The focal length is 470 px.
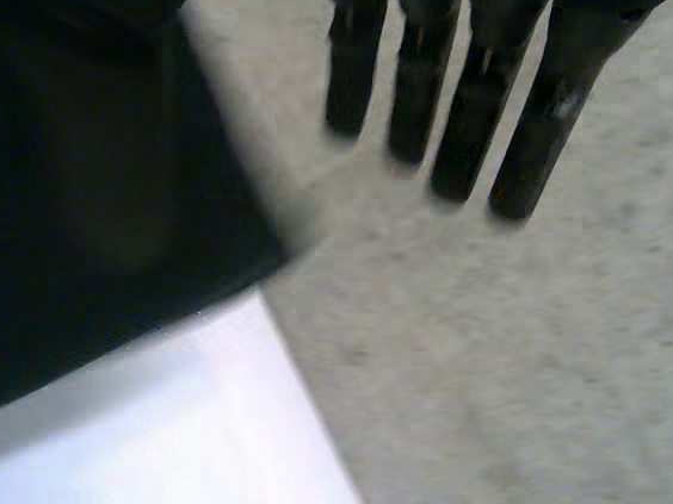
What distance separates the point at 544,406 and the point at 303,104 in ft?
1.420

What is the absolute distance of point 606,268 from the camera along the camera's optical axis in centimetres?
47.6

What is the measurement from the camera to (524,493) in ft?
1.605

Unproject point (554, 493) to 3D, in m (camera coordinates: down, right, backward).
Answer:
(0.254, 0.228, -0.482)

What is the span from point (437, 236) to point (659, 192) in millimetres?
228

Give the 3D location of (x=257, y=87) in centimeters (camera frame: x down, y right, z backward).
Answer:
(-20.1, -9.7, -57.5)

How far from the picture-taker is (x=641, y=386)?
465mm

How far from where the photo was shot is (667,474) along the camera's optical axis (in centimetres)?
45.7

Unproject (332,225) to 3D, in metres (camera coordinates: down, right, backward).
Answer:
(-0.030, -0.005, -0.548)

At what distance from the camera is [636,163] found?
1.550 ft

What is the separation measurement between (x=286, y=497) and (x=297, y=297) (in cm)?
21.4

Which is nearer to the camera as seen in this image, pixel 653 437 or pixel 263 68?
pixel 653 437

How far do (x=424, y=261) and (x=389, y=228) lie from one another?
54mm

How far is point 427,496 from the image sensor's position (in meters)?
0.513

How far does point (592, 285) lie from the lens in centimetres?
47.9

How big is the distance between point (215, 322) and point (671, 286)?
45.6 centimetres

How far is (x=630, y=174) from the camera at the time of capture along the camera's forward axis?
1.553ft

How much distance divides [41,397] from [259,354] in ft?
0.767

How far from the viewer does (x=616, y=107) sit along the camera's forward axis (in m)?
0.479
